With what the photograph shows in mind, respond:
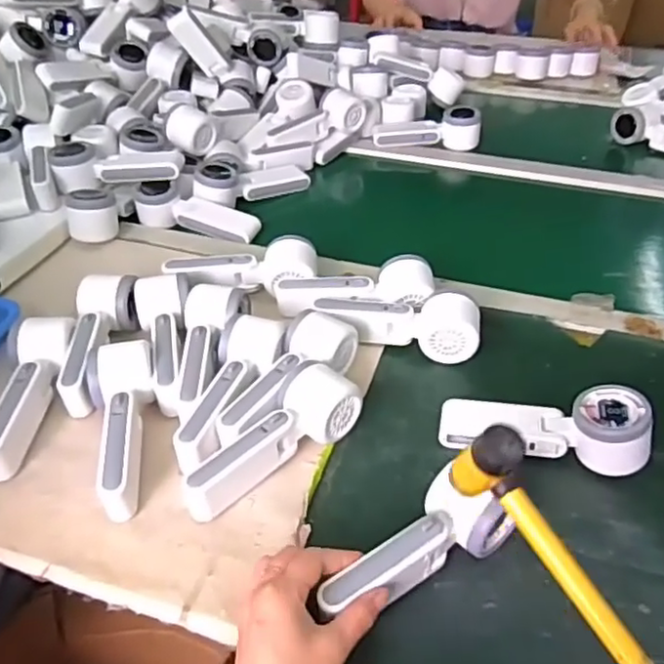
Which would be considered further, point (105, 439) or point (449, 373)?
point (449, 373)

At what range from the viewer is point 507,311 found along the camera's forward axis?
68.2cm

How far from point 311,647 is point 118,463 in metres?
0.214

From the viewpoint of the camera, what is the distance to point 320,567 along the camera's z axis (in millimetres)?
416

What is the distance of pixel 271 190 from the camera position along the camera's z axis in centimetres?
90.1

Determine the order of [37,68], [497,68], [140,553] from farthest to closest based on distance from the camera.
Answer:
[497,68] > [37,68] > [140,553]

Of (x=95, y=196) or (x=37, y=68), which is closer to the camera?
(x=95, y=196)

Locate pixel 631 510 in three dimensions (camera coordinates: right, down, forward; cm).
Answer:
(24.0, 14.3, 51.4)

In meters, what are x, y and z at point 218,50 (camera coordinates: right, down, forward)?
(-0.175, -0.434, 0.988)

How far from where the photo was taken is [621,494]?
0.523m

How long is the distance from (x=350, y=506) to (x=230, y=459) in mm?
101

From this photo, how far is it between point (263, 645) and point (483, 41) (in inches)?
50.97

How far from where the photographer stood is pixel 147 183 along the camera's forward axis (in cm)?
83.2

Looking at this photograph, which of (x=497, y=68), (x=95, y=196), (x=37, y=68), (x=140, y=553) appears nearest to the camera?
(x=140, y=553)

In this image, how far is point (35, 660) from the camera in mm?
809

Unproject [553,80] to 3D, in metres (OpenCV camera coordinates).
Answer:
(0.449, -0.510, 1.300)

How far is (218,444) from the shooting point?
0.524 metres

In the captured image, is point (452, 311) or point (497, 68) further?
point (497, 68)

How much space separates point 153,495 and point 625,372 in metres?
0.452

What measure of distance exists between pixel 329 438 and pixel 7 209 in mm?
526

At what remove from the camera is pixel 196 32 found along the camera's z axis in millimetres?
963

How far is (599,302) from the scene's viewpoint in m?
0.702

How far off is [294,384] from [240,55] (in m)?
0.728
